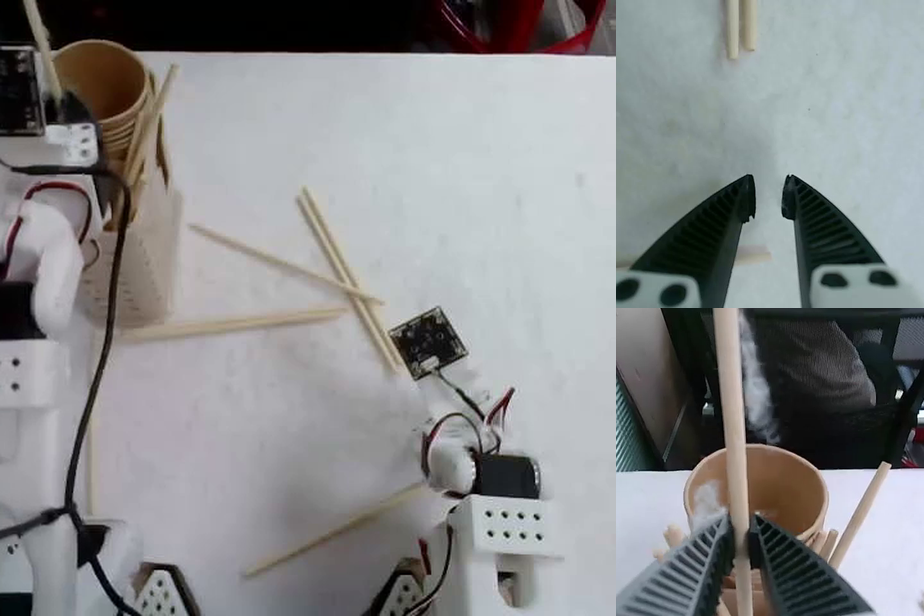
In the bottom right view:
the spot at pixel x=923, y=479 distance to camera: 44.0cm
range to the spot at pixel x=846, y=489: 43.7cm
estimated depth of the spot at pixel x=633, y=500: 45.9cm
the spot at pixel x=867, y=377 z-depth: 64.3cm
